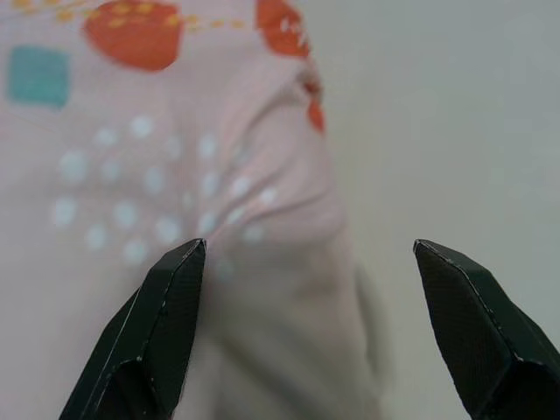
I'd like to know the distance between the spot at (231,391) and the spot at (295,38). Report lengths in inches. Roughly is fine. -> 6 inches
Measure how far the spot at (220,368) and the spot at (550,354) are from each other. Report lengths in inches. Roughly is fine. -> 3 inches
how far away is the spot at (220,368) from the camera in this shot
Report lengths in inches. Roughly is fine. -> 4 inches
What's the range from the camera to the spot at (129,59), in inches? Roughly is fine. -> 5 inches
